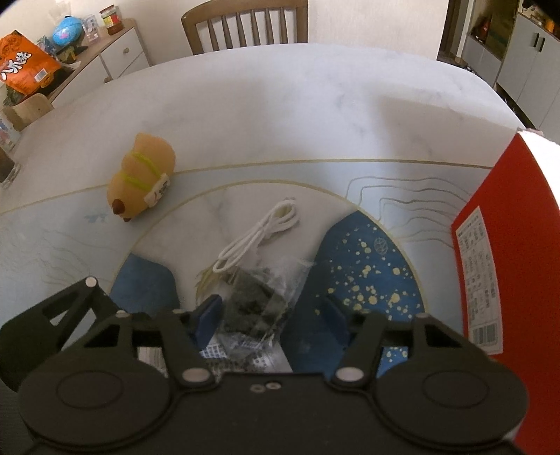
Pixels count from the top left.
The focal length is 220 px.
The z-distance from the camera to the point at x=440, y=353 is 51 millimetres.
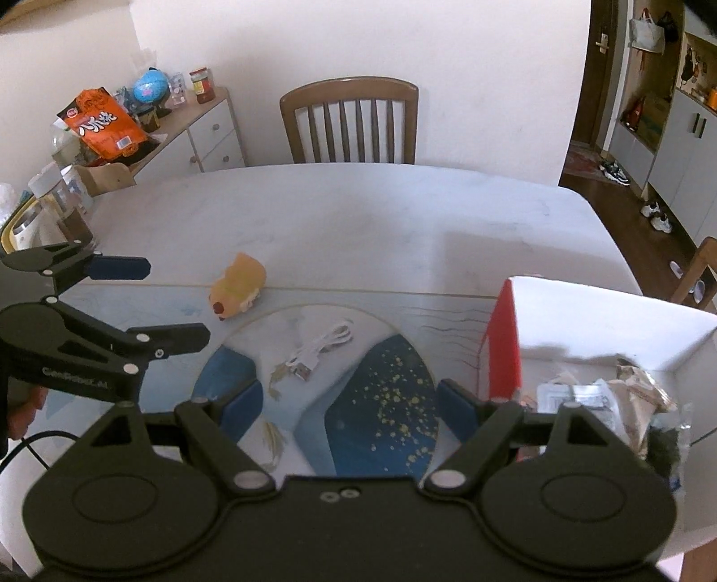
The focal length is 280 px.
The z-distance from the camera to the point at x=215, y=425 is 72 millimetres.
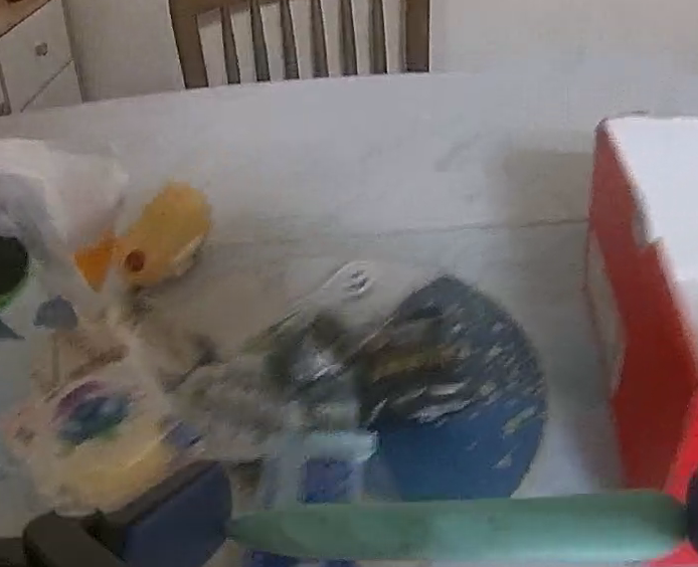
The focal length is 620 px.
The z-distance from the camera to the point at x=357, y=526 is 121 millimetres.
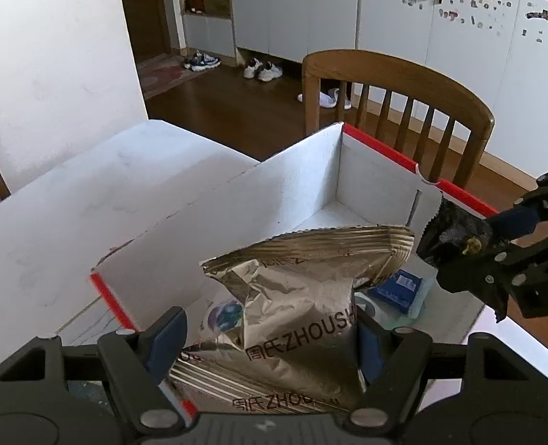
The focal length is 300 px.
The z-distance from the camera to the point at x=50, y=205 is 352 millimetres.
